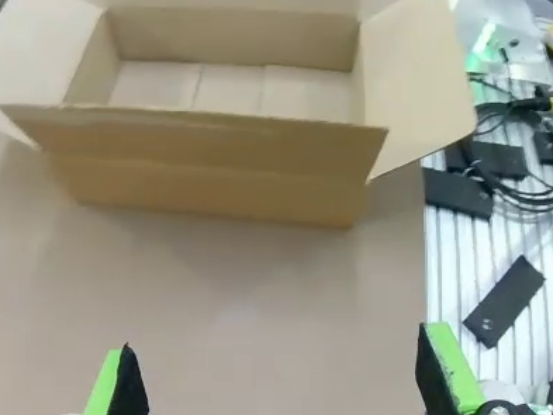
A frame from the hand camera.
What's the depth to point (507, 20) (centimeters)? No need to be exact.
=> about 86 cm
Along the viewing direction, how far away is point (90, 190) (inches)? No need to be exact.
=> about 22 in
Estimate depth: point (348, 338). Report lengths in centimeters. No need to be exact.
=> about 54 cm
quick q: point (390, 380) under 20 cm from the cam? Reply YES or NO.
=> NO
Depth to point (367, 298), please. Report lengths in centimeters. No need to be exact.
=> about 56 cm
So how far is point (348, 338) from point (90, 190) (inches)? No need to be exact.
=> about 13 in
